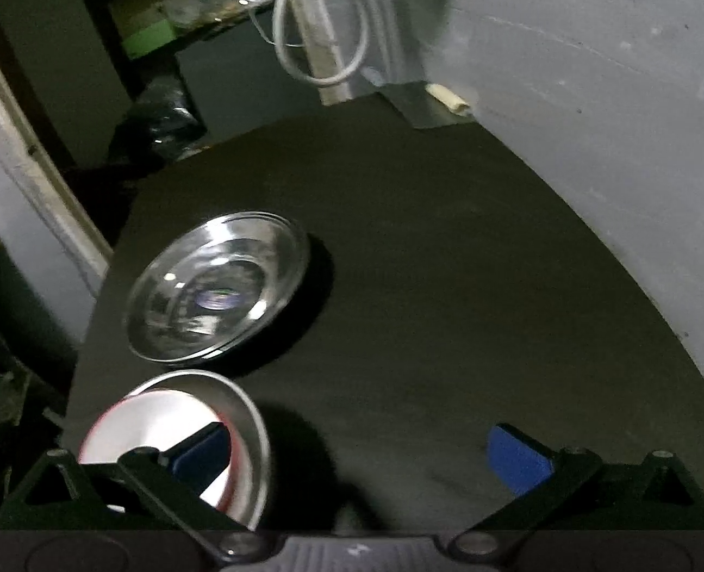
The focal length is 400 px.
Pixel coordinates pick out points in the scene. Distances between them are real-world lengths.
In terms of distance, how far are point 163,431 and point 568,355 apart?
229mm

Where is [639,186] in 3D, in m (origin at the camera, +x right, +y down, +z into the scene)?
(0.194, -0.074, 0.218)

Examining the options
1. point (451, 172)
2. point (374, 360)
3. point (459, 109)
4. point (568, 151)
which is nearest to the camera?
point (374, 360)

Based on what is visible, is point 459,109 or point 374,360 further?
point 459,109

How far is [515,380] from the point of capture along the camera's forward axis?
0.714 feet

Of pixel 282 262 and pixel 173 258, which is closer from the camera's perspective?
pixel 282 262

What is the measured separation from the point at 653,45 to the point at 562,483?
9.45 inches

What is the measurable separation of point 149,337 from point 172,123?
1.625 m

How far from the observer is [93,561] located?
4.0cm

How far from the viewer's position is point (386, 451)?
20.9 centimetres

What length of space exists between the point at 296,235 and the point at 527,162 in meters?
0.246

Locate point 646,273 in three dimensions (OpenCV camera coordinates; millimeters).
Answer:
(212, -15, 236)

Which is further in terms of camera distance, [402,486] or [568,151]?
[568,151]

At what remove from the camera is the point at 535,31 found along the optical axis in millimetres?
262

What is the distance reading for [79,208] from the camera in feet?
2.854

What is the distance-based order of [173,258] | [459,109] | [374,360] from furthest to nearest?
[459,109] > [173,258] > [374,360]

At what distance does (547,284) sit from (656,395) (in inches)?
4.32

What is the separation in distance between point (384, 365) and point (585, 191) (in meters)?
0.220

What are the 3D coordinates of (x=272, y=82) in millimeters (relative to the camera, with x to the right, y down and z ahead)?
(-241, -619, 1095)

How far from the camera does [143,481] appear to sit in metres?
0.067

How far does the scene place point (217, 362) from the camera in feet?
0.928

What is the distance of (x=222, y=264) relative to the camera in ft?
1.114

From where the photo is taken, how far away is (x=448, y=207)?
34.2 centimetres
